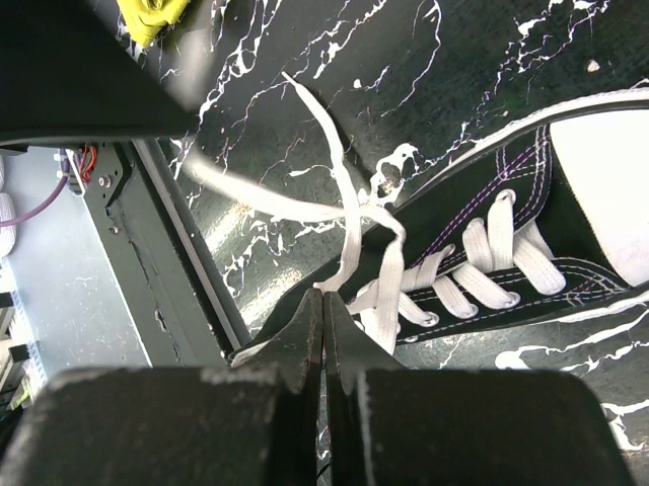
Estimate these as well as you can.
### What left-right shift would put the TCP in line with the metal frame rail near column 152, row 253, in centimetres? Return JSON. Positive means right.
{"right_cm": -18.0}

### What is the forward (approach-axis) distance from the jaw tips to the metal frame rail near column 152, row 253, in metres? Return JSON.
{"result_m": 0.178}

